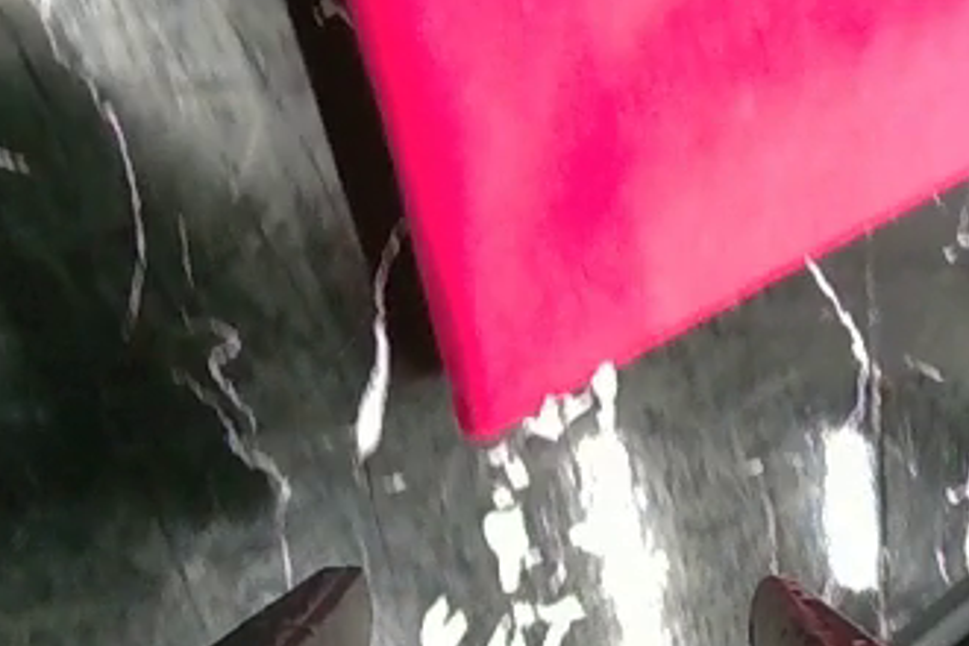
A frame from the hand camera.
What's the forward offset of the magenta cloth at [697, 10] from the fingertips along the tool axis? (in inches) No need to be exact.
2 inches.
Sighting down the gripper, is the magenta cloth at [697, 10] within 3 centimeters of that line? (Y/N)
N.
